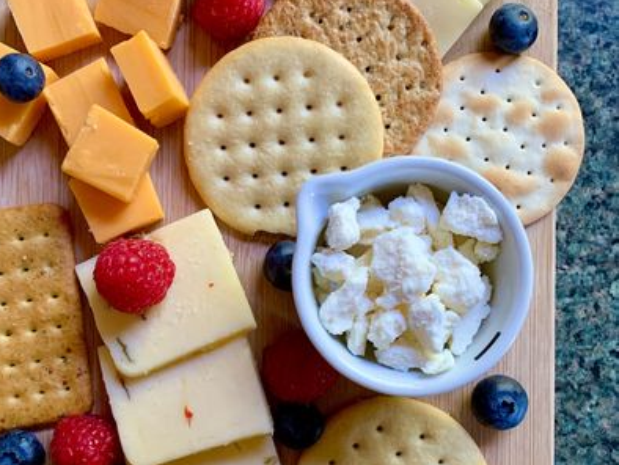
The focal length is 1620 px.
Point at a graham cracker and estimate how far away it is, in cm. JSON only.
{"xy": [18, 316], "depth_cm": 48.0}
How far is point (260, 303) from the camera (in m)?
0.48
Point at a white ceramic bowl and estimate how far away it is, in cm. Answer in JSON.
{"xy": [500, 270], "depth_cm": 44.3}
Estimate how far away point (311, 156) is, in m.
0.47
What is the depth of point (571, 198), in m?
0.49
